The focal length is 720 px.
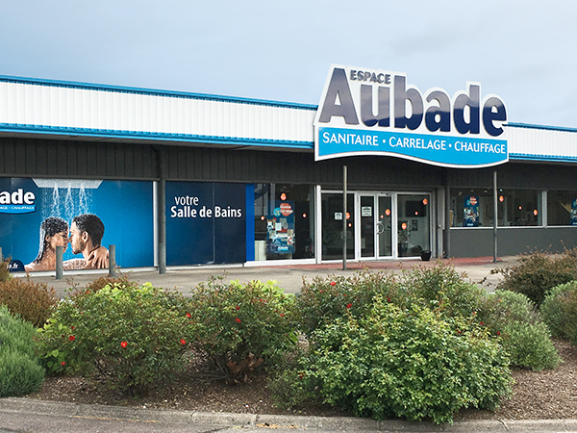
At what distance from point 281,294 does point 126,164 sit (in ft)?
41.3

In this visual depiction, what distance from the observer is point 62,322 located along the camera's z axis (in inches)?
254

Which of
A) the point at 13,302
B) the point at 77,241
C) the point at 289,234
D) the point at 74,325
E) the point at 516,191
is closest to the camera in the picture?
the point at 74,325

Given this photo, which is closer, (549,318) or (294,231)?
(549,318)

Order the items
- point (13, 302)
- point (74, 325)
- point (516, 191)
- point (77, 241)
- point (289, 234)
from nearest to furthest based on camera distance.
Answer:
point (74, 325), point (13, 302), point (77, 241), point (289, 234), point (516, 191)

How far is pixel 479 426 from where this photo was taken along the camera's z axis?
5684 mm

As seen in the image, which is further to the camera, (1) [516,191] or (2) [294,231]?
(1) [516,191]

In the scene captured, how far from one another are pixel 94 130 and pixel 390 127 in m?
8.89

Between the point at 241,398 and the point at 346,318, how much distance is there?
4.26 ft

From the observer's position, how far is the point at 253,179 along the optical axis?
823 inches

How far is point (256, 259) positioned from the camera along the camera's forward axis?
69.3 ft

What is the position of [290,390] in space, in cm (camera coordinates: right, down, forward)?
(2, 148, 614)

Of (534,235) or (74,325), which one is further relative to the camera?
(534,235)

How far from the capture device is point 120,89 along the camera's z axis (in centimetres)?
1723

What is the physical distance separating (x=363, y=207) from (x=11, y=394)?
58.8ft

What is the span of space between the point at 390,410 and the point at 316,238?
646 inches

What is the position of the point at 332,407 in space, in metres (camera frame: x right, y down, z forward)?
(0.37, 1.61, 6.07)

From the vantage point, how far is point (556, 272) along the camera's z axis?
11139mm

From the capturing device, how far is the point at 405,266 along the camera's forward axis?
21900 millimetres

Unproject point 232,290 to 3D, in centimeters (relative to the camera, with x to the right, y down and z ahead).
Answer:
(-53, 69, 672)

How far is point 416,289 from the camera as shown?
759 cm

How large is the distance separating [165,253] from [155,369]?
13.6 meters

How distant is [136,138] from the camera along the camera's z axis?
17.4 meters
